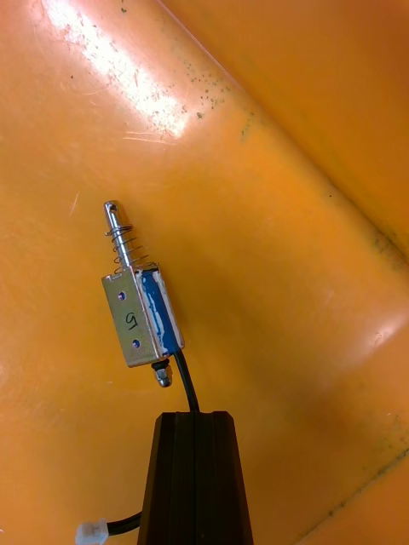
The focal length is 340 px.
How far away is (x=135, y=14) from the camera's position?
0.104 metres

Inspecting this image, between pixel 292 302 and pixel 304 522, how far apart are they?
105 millimetres

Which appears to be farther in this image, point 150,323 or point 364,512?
point 364,512

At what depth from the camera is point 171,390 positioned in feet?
0.434

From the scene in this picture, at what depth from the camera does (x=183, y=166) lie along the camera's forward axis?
4.52 inches

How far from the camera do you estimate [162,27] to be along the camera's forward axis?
105 millimetres

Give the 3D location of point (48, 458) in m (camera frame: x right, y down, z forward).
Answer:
(-0.061, 0.080, 0.137)

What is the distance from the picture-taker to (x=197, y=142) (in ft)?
0.372

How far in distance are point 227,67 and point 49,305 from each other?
0.336 feet

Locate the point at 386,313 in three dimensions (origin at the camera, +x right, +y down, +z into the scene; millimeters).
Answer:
(74, 19, 129)

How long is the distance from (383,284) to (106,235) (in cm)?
10.5

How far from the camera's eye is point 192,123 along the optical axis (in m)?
0.112

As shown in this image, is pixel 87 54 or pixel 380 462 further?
pixel 380 462

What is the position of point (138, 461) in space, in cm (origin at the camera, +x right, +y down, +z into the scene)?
(-2.4, 8.2, 13.9)

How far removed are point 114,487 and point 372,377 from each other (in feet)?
0.385

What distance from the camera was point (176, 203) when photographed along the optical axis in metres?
0.117

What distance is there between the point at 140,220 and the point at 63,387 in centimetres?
7.2

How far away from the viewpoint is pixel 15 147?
0.364 feet

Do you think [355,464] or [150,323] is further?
[355,464]

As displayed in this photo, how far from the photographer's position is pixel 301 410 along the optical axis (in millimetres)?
137

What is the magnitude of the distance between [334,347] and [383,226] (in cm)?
5.0
